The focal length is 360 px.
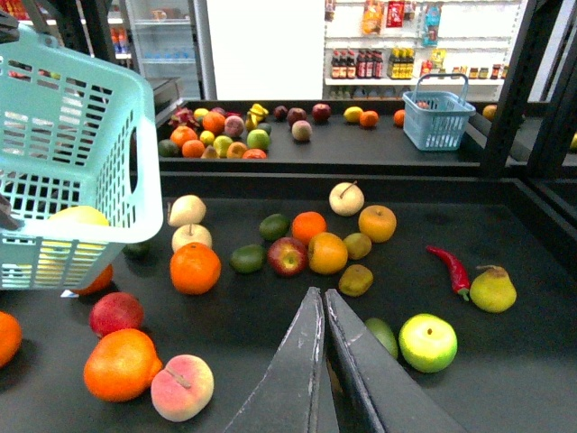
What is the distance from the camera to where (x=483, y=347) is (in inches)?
23.13

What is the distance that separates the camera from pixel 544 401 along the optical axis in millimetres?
510

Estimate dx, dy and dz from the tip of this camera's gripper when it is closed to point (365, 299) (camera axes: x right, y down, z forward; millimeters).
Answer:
(140, 128, 585)

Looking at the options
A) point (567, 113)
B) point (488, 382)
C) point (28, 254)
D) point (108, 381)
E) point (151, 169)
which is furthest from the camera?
point (567, 113)

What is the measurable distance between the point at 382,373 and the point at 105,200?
0.52m

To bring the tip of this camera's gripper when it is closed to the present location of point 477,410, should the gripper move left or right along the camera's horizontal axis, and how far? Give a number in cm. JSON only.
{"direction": "right", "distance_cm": 25.8}

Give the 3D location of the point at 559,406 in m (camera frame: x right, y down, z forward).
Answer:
(0.384, 0.263, 0.505)

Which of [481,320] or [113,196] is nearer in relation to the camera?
[113,196]

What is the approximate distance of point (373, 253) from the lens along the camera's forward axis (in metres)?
0.81

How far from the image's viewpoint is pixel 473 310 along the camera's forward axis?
2.150 feet

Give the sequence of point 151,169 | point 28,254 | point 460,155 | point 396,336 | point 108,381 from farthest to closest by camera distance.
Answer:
point 460,155, point 396,336, point 108,381, point 151,169, point 28,254

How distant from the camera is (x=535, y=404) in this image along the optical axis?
0.51m

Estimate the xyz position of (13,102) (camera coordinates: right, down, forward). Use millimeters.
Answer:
(-360, -156, 466)

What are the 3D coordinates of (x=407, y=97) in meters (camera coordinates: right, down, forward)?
(0.491, -0.506, 1.468)

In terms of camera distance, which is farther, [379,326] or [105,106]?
[379,326]

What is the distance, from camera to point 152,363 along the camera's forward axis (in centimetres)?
51.3

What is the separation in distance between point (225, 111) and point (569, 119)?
1387 millimetres

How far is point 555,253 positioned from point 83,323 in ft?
3.21

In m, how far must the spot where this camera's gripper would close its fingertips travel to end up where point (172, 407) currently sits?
0.45

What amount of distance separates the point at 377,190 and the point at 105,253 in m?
0.78

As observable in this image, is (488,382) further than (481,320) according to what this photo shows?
No

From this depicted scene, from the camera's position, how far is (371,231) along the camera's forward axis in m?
0.82

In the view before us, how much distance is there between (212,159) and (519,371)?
929 mm

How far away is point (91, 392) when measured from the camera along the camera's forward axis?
20.76 inches

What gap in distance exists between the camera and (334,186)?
1003mm

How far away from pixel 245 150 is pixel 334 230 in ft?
1.66

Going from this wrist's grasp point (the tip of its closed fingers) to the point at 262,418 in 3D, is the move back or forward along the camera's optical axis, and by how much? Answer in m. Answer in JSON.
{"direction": "back", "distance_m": 0.044}
